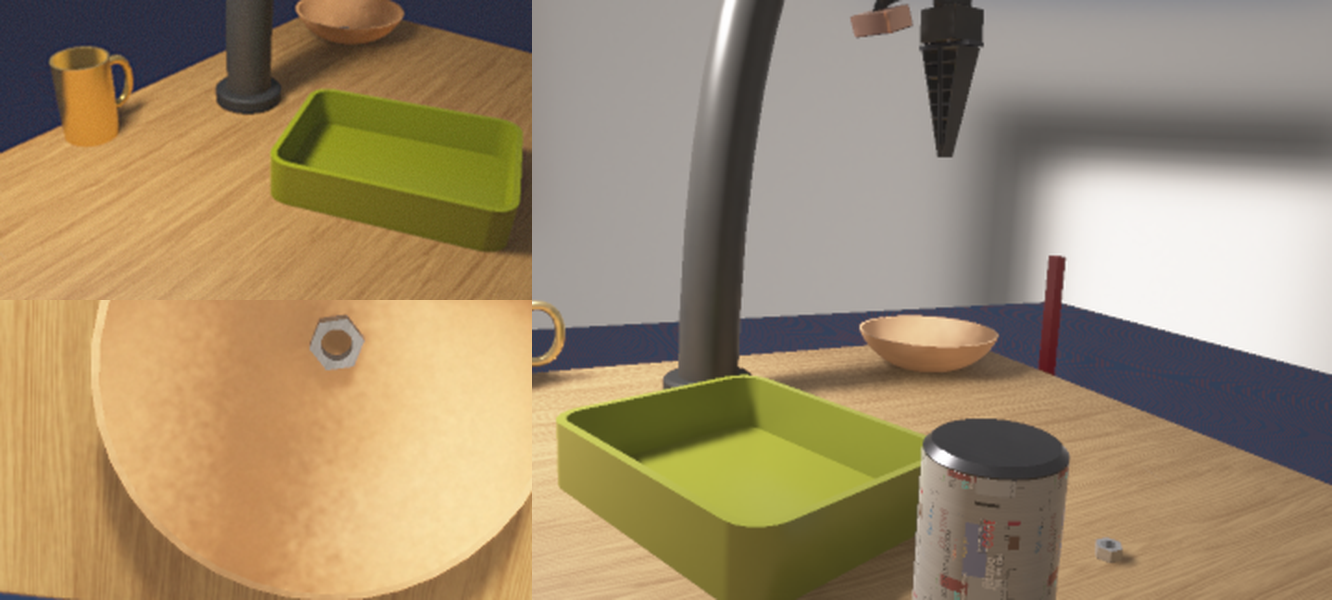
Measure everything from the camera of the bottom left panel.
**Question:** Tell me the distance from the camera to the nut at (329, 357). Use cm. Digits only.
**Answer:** 38.5

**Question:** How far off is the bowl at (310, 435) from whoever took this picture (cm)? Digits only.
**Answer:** 40.4

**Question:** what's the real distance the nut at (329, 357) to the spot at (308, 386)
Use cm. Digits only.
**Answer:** 1.8

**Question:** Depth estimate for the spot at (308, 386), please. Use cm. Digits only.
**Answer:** 39.7

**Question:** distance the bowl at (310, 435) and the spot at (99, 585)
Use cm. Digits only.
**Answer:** 12.1

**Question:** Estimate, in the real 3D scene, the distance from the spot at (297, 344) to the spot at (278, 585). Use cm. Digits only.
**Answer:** 9.9

